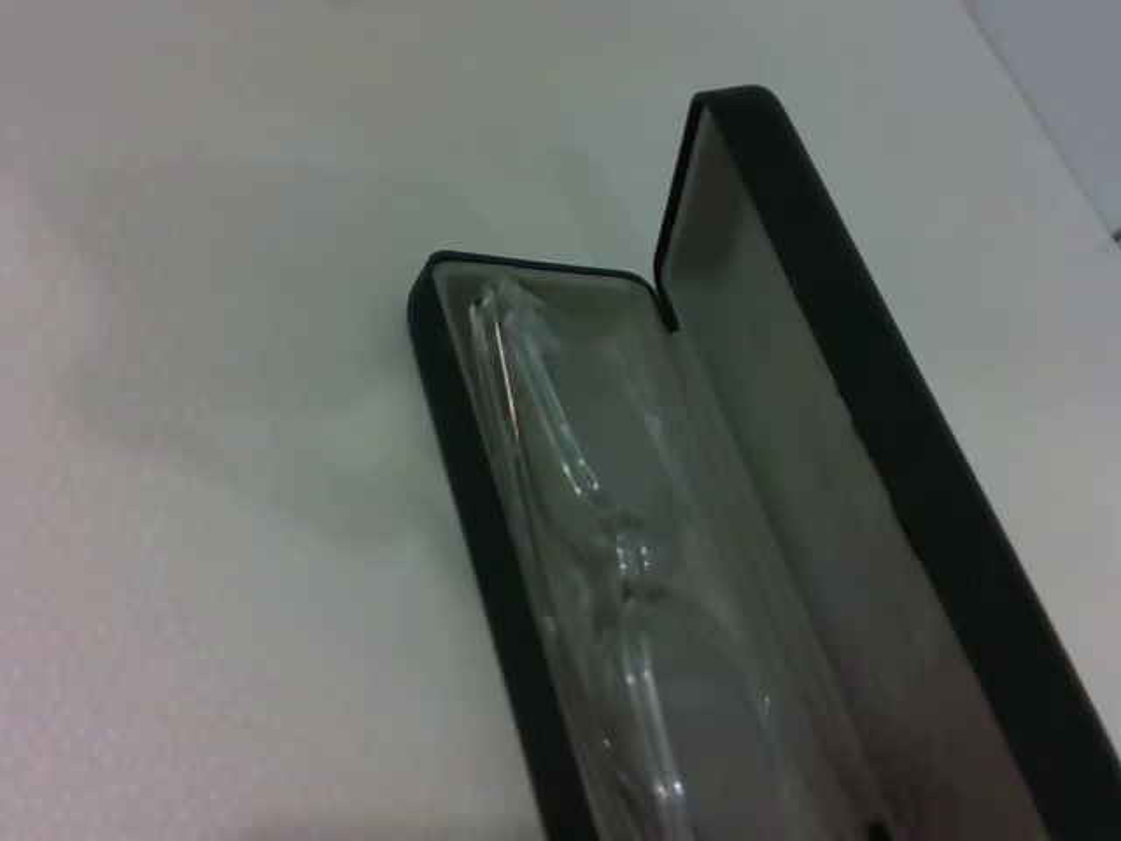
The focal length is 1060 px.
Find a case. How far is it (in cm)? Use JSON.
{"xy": [768, 622], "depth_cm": 22.4}
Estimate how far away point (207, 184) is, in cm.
22.9
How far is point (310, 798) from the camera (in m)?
0.17
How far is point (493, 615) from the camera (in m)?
0.20
